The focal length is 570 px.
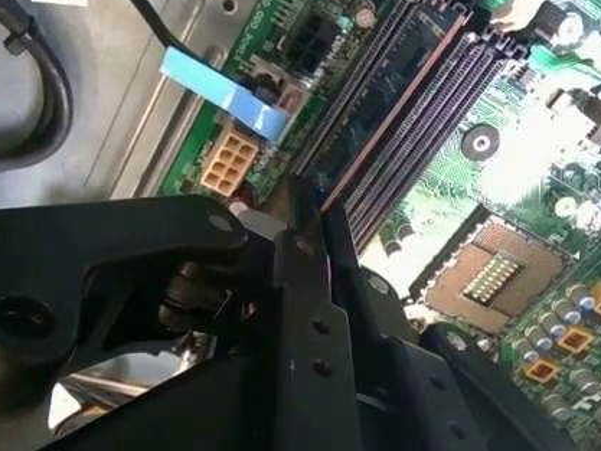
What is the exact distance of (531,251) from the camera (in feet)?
0.653

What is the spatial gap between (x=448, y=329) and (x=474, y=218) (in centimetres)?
8.2

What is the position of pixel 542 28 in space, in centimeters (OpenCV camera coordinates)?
(6.0, -4.9, 14.3)

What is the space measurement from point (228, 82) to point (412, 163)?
63 millimetres

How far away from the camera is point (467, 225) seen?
0.193 m

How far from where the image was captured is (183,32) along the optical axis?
0.165 metres

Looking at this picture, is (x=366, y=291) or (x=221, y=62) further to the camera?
(x=221, y=62)

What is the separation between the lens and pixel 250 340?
9.8 cm

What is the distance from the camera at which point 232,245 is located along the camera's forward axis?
0.352 ft

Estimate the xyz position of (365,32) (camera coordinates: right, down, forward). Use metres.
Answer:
(0.017, -0.052, 0.155)

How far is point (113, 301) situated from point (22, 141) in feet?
0.359

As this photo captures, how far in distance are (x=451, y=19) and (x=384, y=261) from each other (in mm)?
83

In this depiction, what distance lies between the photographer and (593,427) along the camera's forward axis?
25.3cm

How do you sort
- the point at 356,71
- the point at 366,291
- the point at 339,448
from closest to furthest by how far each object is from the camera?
the point at 339,448 < the point at 366,291 < the point at 356,71

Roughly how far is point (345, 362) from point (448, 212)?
0.378ft

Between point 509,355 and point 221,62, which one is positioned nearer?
point 221,62

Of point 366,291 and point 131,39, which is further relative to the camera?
point 131,39

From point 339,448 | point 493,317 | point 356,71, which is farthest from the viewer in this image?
point 493,317

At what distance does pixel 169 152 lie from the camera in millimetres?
178

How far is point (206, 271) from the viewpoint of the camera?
0.342ft

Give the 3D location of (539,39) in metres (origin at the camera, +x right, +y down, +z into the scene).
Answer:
(0.060, -0.047, 0.144)

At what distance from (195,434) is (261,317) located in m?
0.030

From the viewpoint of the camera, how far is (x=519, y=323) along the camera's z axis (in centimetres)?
21.7
